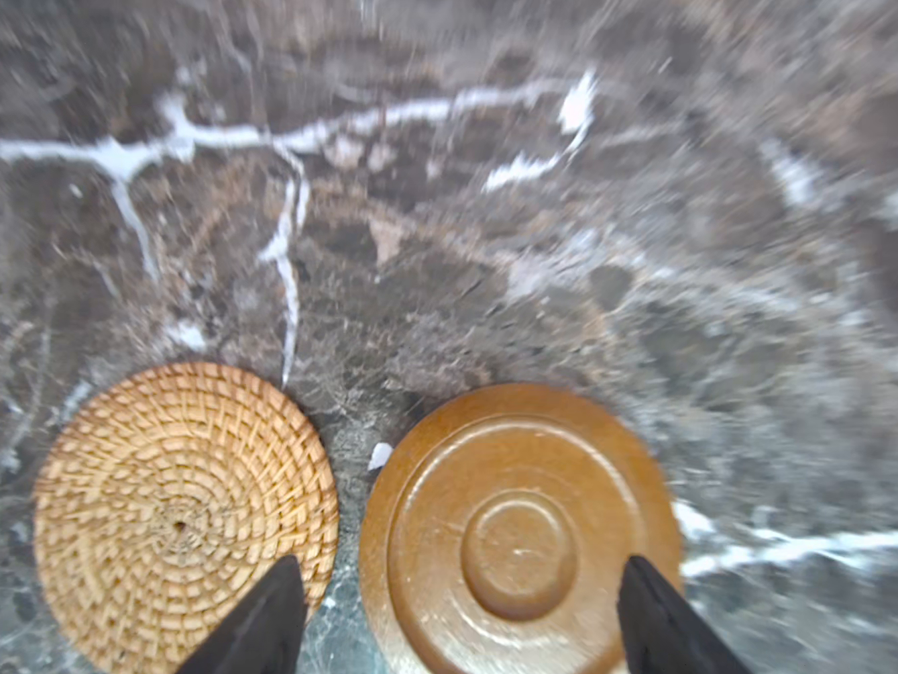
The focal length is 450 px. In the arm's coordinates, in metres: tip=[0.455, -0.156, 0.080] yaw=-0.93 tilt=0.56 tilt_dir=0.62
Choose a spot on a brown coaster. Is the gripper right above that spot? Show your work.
Brown coaster: pixel (517, 502)
Going straight down, the gripper lands at: (451, 501)
Gap right in the picture ≈ 0.023 m
Gap up in the picture ≈ -0.001 m
Picture right, in the arm's axes = (cos(yaw), sin(yaw)) = (cos(-0.93), sin(-0.93)) = (0.598, -0.802)
Picture up, in the arm's axes = (-sin(yaw), cos(yaw)) = (0.802, 0.598)
Move = gap right * picture right + gap up * picture up = 0.023 * (0.598, -0.802) + (-0.001) * (0.802, 0.598) = (0.013, -0.019) m
Goal = tip + move = (0.455, -0.156) + (0.013, -0.019) = (0.468, -0.175) m
Length of the move = sqrt(0.013^2 + (-0.019)^2) = 0.023 m
Lined up (within 0.02 m)? 0.023 >= 0.02, so no
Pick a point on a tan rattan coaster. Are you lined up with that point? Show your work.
Tan rattan coaster: pixel (186, 488)
Going straight down, the gripper lands at: (451, 501)
Gap right in the picture ≈ -0.093 m
Gap up in the picture ≈ 0.003 m
Picture right, in the arm's axes = (cos(yaw), sin(yaw)) = (cos(-0.93), sin(-0.93)) = (0.598, -0.802)
Picture up, in the arm's axes = (-sin(yaw), cos(yaw)) = (0.802, 0.598)
Move = gap right * picture right + gap up * picture up = -0.093 * (0.598, -0.802) + 0.003 * (0.802, 0.598) = (-0.053, 0.076) m
Goal = tip + move = (0.455, -0.156) + (-0.053, 0.076) = (0.402, -0.080) m
Length of the move = sqrt((-0.053)^2 + 0.076^2) = 0.093 m
Lined up (within 0.02 m)? 0.093 >= 0.02, so no
